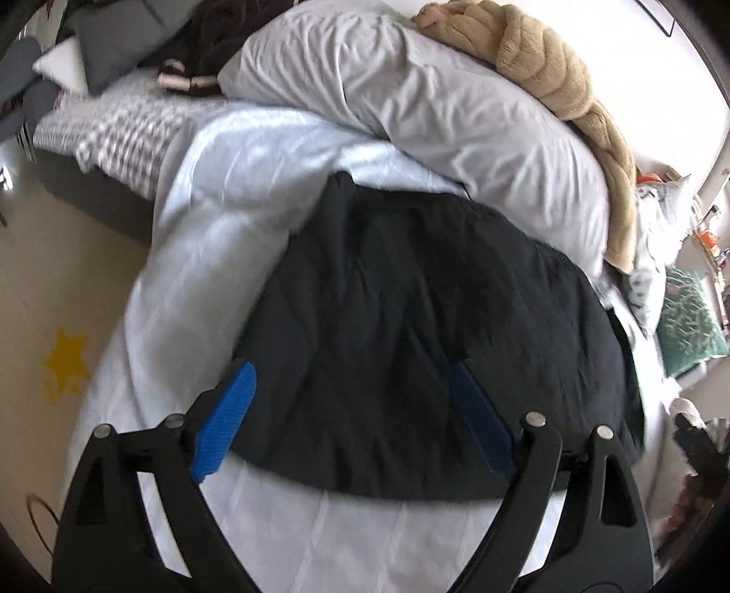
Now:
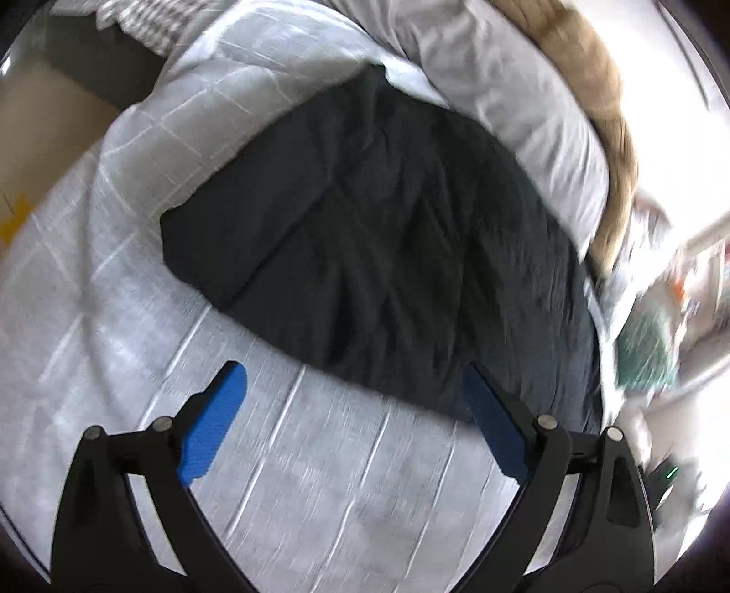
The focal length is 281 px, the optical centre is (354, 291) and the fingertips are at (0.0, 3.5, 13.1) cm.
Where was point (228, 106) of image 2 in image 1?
[216, 277]
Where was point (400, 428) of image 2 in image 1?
[420, 517]
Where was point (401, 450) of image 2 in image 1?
[422, 529]
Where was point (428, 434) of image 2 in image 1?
[445, 516]
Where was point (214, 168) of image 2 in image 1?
[223, 345]
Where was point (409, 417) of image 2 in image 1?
[427, 509]
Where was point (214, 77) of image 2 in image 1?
[197, 240]
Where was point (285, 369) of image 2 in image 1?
[314, 497]
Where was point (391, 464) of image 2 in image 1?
[414, 540]
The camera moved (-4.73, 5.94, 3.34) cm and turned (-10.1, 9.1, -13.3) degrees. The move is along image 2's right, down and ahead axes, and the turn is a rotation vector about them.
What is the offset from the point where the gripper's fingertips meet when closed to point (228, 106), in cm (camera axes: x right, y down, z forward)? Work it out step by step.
Match in image 1: (216, 277)
Lens distortion: too large to triangulate
Depth by eye ≈ 17.0 cm
Right of the camera ≈ -10.0 cm
Down from the camera ≈ -14.6 cm
Offset = (right, down, depth) - fingertips = (-10.0, -14.6, 17.0) - (0.0, 3.5, 13.1) = (-10.0, -18.1, 3.9) cm
Between the fingers? no
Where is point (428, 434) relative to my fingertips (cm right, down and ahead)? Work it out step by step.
Match in image 1: (445, 516)
Lens distortion: large, but it mostly cancels out here
Corrected for the turn = (445, 516) rotated by (10.1, -9.1, 13.3) degrees = (350, 448)
Disparity in x = 350 - 428 = -78 px
Pixels from centre = 350 - 354 = -4 px
Depth = (focal length × move right - pixels from centre × move ahead) / disparity = (281 × (-4.73) - (-4) × 3.34) / (-78) = (-1329.13 - (-13.36)) / (-78) = -1315.77 / (-78) = 16.9 cm
Right of the camera ≈ 5.0 cm
Down from the camera ≈ 9.7 cm
Offset = (right, down, depth) - fingertips = (5.0, 9.7, 16.9) - (0.0, 3.5, 13.1) = (5.0, 6.2, 3.8) cm
Between the fingers? no
